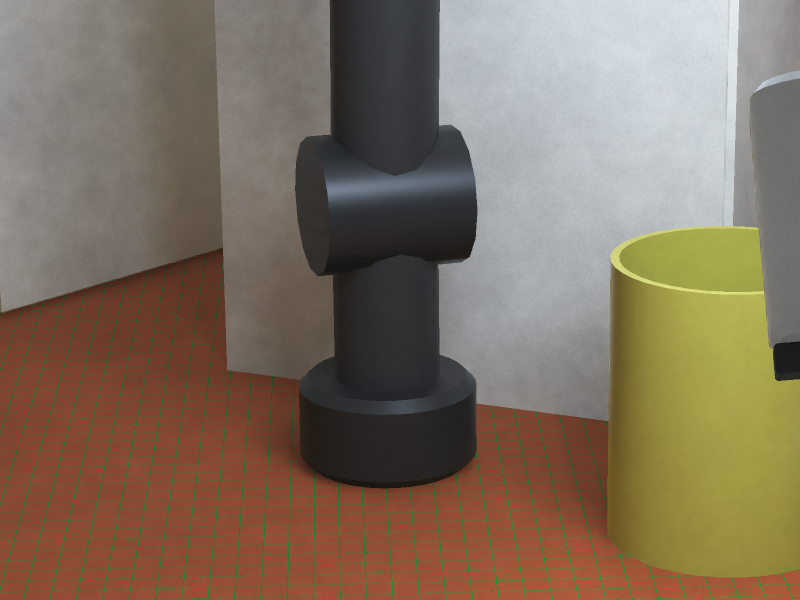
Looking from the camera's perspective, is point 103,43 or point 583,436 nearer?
point 583,436

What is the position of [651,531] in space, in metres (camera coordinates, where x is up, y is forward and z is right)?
(-0.080, 0.901, 0.087)

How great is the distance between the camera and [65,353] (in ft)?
3.71

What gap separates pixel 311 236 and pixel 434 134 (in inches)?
2.40

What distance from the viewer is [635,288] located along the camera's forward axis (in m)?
0.88

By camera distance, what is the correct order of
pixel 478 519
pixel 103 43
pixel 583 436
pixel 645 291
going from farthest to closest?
pixel 103 43 → pixel 583 436 → pixel 478 519 → pixel 645 291

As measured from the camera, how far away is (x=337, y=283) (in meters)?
0.97

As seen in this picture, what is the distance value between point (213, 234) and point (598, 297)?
294mm

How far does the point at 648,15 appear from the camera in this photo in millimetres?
986

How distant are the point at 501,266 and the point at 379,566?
17.8 cm

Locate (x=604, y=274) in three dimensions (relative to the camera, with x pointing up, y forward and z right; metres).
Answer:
(0.010, 1.024, 0.081)

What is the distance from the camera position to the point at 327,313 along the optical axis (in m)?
1.08

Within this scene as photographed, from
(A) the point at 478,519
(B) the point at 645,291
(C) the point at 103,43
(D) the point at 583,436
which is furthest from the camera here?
(C) the point at 103,43

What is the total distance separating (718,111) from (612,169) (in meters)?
0.05

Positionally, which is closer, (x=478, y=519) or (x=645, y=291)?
(x=645, y=291)

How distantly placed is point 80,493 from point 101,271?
0.26m

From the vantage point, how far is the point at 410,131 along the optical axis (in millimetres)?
946

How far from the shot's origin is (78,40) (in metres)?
1.18

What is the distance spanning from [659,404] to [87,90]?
15.92 inches

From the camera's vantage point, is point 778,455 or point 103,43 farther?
point 103,43

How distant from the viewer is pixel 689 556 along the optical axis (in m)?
0.90

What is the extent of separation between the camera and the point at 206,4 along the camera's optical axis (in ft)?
4.04

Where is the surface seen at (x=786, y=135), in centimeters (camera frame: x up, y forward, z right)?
(3.1, 49.1, 7.3)
